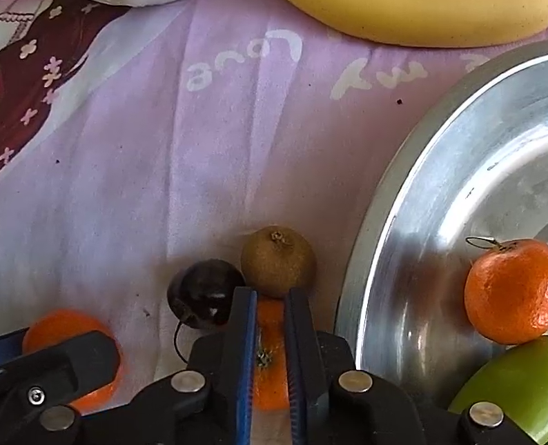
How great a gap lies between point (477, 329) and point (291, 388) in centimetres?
7.5

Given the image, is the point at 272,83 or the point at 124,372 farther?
the point at 272,83

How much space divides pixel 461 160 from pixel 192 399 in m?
0.120

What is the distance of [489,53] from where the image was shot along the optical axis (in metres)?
0.172

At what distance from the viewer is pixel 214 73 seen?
18.3 cm

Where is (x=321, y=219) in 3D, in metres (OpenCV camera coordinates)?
(0.018, -0.001, 0.161)

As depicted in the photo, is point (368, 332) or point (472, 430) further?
point (368, 332)

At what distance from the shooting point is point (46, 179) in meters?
0.184

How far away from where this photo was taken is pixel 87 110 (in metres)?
0.190

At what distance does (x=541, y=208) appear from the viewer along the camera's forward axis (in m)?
0.148

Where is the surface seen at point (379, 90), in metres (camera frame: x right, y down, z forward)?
(0.046, -0.056, 0.172)

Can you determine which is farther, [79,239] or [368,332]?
[79,239]

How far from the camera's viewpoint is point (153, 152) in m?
0.178

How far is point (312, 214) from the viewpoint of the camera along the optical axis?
0.532 feet

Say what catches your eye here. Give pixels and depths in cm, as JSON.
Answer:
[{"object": "tangerine", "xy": [516, 290], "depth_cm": 11.5}, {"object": "cartoon-print cloth", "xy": [92, 130], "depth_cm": 18.7}, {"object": "brown kiwi", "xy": [277, 261], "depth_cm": 14.3}]

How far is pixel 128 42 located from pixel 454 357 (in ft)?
0.695

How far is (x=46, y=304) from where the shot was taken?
6.61 inches

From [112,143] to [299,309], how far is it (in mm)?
123
